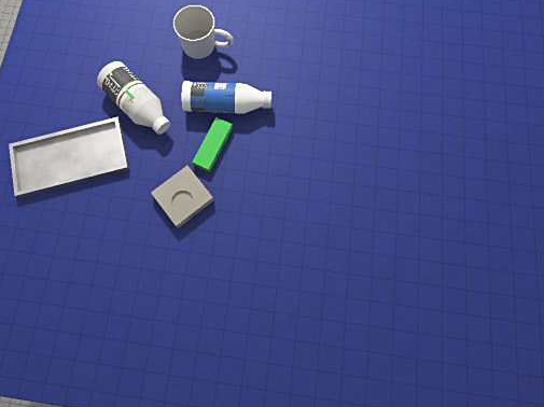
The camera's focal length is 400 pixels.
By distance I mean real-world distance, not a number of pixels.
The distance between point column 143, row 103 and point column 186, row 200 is 0.183 m.
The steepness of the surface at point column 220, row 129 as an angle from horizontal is 1 deg.
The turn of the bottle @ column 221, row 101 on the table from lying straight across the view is 2 deg.
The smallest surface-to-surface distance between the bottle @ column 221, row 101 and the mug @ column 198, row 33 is 0.064 m.
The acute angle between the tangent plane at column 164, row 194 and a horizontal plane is 0 deg.
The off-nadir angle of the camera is 11 deg.
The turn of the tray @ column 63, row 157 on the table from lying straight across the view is 16 deg.
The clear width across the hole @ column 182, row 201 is 0.037 m.
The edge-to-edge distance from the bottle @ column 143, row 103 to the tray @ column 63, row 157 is 0.016 m.
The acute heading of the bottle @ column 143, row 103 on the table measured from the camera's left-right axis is 45 deg.
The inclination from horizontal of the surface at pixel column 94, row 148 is 0 deg.
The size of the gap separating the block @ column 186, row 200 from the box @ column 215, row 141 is 0.010 m.
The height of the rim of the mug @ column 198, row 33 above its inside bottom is 0.067 m.
